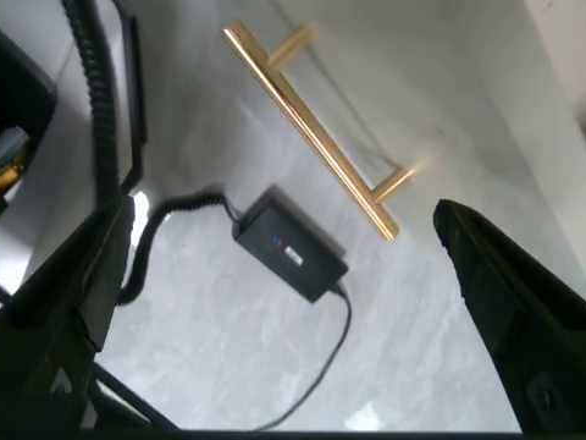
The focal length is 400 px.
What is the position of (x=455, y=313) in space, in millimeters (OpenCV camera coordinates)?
(332, 192, 849)

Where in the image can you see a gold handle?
(315, 135)

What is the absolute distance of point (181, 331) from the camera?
30.34 inches

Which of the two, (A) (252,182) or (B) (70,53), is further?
(A) (252,182)

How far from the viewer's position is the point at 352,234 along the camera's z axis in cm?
72.9

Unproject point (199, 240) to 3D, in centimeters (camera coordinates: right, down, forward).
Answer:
(-16.5, 3.5, 68.8)

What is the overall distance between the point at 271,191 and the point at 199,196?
0.12 m

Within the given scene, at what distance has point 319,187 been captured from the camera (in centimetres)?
68.2

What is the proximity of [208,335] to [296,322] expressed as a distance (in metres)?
0.18

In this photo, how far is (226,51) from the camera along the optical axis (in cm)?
56.7

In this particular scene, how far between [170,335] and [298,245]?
1.054 feet

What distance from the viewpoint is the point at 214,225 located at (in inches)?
26.74

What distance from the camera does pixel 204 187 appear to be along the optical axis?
2.127 feet

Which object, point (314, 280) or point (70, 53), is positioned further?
point (314, 280)

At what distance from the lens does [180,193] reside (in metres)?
0.65

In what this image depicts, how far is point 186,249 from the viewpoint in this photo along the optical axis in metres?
0.69

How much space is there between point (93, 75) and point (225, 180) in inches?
12.69
